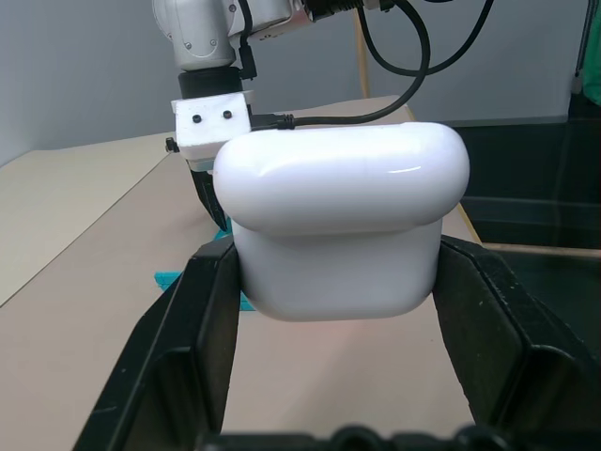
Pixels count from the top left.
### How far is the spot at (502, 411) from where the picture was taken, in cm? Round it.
About 6 cm from the camera.

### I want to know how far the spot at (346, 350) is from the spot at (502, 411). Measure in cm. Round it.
My estimate is 14 cm.

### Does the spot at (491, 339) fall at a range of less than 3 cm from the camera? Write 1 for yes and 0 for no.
0

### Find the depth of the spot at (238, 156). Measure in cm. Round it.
Depth: 7 cm.

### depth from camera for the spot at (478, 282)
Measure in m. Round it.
The spot at (478, 282) sits about 0.07 m away.

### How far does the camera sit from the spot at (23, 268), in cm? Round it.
Roughly 35 cm.

